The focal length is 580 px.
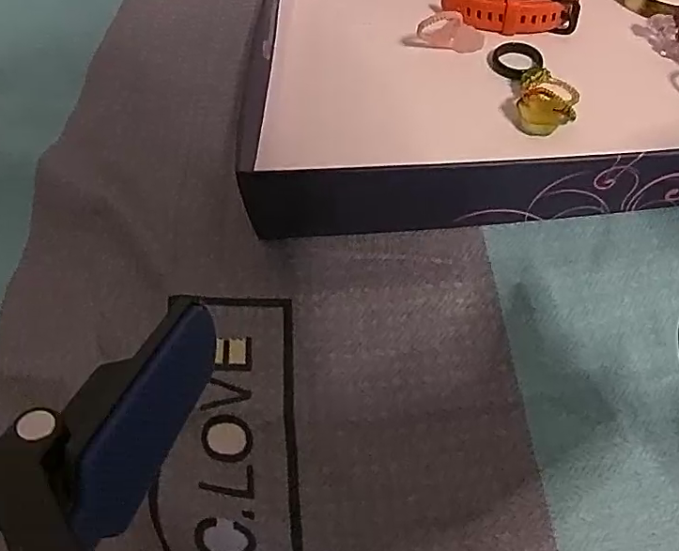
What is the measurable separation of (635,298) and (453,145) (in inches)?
3.37

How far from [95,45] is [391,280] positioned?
0.199 m

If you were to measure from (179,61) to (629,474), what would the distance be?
240mm

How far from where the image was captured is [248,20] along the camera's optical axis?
10.24 inches

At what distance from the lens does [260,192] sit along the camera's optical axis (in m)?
0.170

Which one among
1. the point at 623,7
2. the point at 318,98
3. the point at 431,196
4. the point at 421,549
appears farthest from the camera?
the point at 623,7

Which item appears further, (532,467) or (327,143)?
(327,143)

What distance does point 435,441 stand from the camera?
0.493 feet

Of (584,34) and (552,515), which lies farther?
(584,34)

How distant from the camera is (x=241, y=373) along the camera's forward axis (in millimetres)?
165

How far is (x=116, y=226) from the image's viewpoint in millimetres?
196

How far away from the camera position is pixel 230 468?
15.0 centimetres

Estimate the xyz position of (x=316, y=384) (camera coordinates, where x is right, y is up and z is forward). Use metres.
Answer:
(-0.007, -0.031, 0.162)

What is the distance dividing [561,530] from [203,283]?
4.98 inches

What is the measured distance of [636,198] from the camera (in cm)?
17.4

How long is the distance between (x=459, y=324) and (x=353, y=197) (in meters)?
0.049

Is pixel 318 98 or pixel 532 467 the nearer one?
pixel 532 467

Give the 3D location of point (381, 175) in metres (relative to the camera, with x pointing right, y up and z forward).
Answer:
(0.012, 0.029, 0.163)

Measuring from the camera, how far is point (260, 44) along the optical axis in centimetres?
20.4

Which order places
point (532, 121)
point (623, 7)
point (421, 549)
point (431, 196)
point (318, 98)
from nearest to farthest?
point (421, 549), point (431, 196), point (532, 121), point (318, 98), point (623, 7)

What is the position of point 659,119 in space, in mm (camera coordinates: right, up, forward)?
(129, 59, 202)

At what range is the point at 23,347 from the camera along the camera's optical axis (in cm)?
17.1

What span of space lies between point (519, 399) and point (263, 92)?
13.4cm
